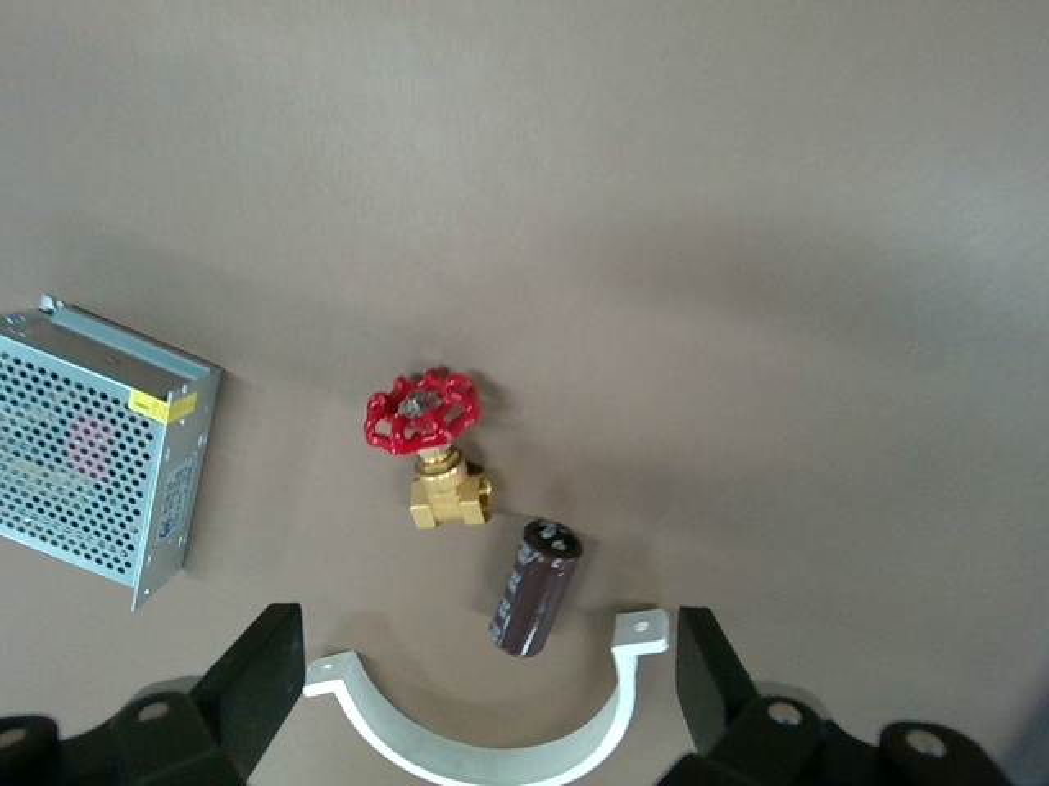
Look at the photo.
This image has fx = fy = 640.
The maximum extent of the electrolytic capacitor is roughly 0.068 m.
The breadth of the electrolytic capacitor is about 0.027 m.
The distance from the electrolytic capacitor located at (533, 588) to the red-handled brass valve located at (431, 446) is 0.088 m.
